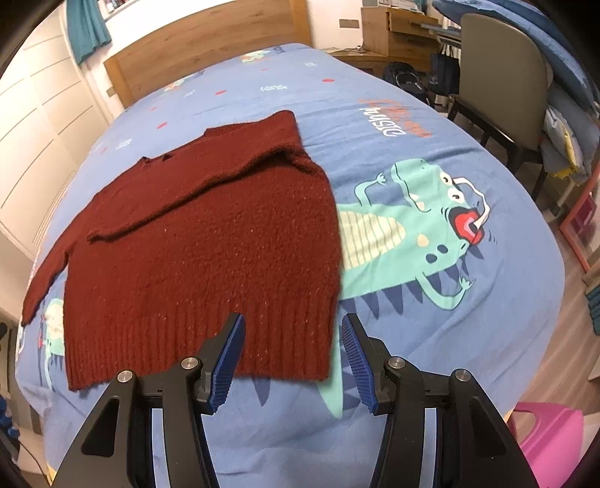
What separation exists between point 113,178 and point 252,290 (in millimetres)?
566

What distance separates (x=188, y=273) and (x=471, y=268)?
330 mm

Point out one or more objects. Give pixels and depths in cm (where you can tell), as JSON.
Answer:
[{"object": "ribbed hem", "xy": [188, 349], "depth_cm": 20.9}, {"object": "grey chair", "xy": [498, 82]}, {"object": "pink stool", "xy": [547, 439]}, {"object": "desk", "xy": [401, 33]}]

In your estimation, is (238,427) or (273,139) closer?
(238,427)

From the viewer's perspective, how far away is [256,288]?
231mm

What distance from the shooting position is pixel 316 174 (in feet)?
0.96

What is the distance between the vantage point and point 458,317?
18.6 centimetres

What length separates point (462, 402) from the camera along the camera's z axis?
0.159 ft

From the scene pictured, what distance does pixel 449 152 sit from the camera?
0.31 meters

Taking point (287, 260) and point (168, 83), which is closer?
point (287, 260)

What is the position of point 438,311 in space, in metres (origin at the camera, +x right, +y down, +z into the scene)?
(0.149, 0.056, 0.205)

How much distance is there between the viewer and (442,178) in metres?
0.28

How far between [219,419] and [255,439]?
0.138ft

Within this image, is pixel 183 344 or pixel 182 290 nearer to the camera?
pixel 183 344

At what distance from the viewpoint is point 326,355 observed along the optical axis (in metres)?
0.19

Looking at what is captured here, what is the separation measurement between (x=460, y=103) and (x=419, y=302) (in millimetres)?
1005

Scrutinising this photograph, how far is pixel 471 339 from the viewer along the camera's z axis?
0.586 feet

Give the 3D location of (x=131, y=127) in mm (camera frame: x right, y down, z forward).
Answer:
(-735, -585, 725)
